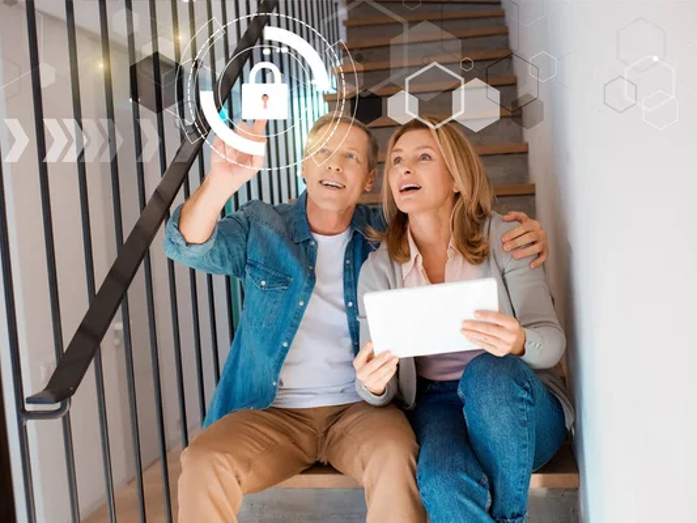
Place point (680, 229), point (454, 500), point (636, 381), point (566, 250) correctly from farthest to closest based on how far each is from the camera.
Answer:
1. point (566, 250)
2. point (454, 500)
3. point (636, 381)
4. point (680, 229)

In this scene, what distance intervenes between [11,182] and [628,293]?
7.22ft

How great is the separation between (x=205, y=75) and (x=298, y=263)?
2.31ft

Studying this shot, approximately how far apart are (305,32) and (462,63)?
0.75m

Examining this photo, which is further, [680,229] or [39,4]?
[39,4]

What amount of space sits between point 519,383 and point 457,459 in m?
0.14

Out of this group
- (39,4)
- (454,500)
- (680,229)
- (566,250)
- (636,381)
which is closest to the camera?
(680,229)

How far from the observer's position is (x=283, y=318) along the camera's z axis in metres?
1.35

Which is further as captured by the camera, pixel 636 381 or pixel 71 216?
pixel 71 216

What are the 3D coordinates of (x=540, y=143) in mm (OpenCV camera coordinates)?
(426, -262, 1655)

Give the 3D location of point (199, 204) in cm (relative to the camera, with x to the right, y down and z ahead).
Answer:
(-25, -9, 122)

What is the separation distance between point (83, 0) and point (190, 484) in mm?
1849

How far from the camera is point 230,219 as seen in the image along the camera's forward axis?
139 centimetres

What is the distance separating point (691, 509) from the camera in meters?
0.66

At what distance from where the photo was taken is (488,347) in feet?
3.62

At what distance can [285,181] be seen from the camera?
2.51m

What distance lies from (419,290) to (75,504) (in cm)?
63

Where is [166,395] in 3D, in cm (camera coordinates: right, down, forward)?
(-85, 63, 346)

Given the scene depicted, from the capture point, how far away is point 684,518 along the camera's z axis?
0.68m

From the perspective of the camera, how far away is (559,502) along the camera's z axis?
1.27 metres

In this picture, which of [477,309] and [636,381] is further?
[477,309]

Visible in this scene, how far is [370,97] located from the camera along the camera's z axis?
2.44 metres

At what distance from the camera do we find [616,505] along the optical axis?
0.95 meters
